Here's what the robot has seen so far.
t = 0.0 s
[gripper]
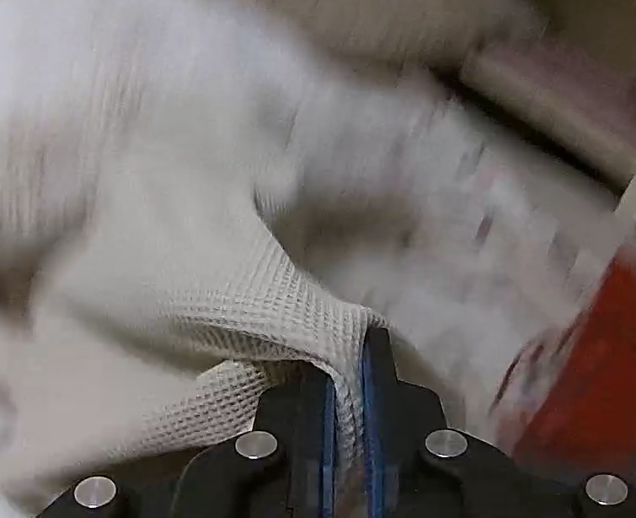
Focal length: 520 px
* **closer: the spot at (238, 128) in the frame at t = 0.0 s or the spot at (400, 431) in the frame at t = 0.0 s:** The spot at (400, 431) in the frame at t = 0.0 s.
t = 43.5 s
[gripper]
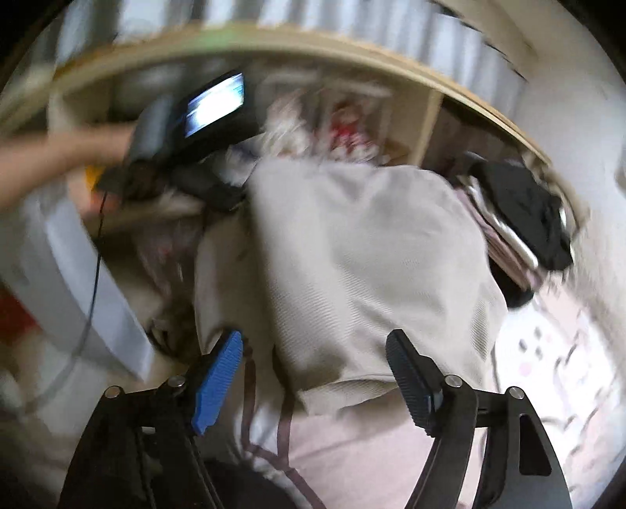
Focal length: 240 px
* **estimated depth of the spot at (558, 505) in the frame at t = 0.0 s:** 6.6 centimeters.
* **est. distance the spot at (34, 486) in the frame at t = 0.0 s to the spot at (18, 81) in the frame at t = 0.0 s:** 20.1 centimeters.
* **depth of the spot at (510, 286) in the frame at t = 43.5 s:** 33.9 centimeters.
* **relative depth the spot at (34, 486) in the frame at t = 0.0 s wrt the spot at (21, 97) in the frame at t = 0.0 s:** -6.8 centimeters.
